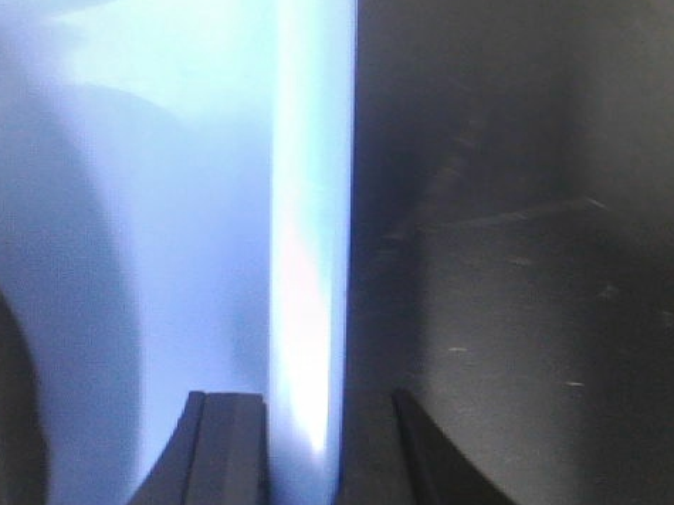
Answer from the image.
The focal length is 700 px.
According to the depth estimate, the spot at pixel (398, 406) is 102 millimetres from the camera.
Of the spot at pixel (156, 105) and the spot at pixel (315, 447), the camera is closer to the spot at pixel (315, 447).
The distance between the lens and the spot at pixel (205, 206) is 175 millimetres.
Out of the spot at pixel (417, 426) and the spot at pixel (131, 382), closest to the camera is the spot at pixel (417, 426).
